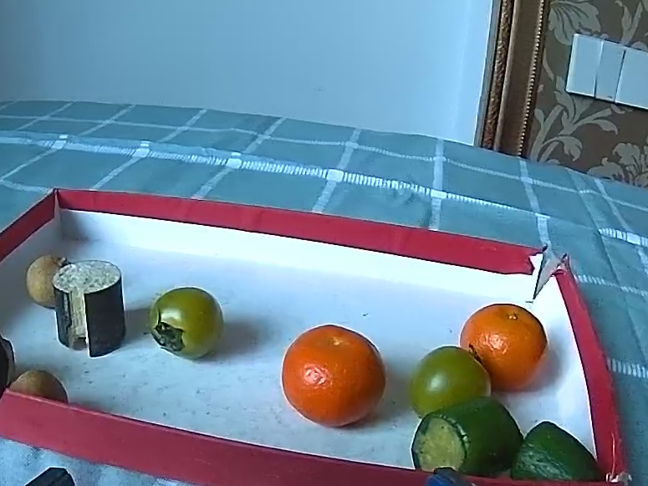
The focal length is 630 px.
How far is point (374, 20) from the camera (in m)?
0.818
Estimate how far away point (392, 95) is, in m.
0.877
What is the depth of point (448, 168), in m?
0.571
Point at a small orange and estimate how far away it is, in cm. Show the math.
Location: (334, 379)
Edge pixels: (282, 376), (385, 376)
Span in pixels = 385 − 282 = 103 px
Physical span ≈ 4.3 cm
Distance = focal length × physical span / span in pixels = 630 × 4.3 / 103 = 26.3 cm
